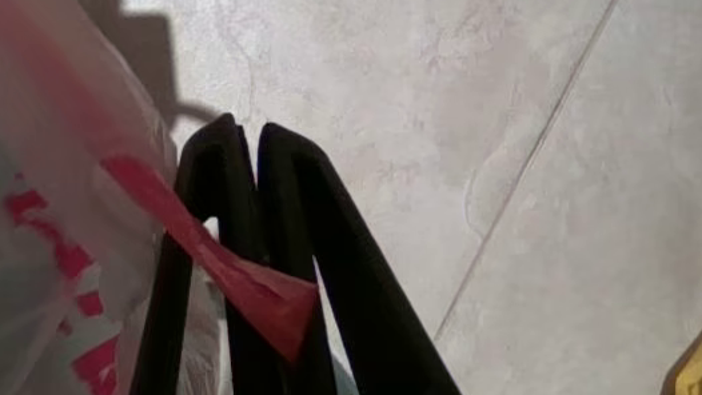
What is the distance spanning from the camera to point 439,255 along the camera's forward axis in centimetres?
50.0

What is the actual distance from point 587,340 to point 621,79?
15.8cm

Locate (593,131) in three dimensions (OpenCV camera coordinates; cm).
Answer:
(13.2, -3.7, 51.4)

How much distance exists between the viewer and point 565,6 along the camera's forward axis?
488 mm

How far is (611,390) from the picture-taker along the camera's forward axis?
1.865ft

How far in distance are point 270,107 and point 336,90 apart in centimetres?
3.7

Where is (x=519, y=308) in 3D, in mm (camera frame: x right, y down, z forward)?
(95, 65, 529)

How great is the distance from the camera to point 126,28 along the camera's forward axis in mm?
405

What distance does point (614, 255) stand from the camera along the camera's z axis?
54.2cm

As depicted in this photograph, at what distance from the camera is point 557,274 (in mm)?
531

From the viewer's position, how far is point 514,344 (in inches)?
21.01

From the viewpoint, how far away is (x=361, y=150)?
466mm

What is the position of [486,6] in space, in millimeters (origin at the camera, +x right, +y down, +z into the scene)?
(68, -101, 471)

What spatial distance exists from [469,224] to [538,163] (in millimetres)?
52

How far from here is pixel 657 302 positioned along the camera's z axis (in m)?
0.563
